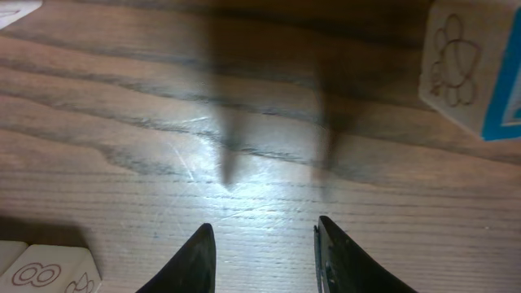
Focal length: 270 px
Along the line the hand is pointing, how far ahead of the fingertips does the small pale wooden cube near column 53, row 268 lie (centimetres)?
1.6 centimetres
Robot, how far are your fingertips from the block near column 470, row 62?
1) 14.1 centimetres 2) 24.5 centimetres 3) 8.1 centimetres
3)
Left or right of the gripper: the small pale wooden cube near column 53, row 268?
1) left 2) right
1)
